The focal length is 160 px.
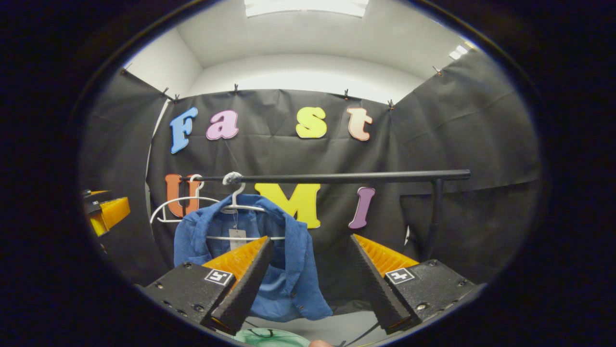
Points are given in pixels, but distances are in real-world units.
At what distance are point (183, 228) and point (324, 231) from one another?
0.689 meters

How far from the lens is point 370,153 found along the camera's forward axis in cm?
97.6

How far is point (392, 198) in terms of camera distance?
90.0cm

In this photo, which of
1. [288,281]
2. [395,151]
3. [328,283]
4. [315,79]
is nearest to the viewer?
[288,281]

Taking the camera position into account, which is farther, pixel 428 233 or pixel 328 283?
pixel 328 283

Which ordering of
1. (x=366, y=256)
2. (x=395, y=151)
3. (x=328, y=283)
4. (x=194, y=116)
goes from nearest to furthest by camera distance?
(x=366, y=256) < (x=194, y=116) < (x=328, y=283) < (x=395, y=151)

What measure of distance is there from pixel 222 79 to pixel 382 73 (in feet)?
6.506

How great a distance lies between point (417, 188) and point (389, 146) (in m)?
0.429

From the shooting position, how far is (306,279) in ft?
0.957

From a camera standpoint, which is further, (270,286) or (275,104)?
(275,104)

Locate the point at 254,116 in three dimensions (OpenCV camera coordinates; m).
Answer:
(-0.339, -0.432, 0.851)

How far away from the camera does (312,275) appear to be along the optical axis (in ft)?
0.998

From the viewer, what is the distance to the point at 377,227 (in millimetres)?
875

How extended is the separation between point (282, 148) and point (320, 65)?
4.765ft

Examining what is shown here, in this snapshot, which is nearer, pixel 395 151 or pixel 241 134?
pixel 241 134

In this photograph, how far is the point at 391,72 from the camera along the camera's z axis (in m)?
1.420

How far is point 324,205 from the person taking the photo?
0.826 meters

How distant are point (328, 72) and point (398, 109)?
89.0 centimetres

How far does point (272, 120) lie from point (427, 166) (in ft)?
3.305

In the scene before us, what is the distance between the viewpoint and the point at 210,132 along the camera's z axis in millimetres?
745

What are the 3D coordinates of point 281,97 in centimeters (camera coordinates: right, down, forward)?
(-19.1, -64.3, 94.3)

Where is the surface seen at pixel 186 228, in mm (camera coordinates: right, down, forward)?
(-297, 141, 268)

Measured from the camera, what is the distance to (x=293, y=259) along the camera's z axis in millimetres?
293
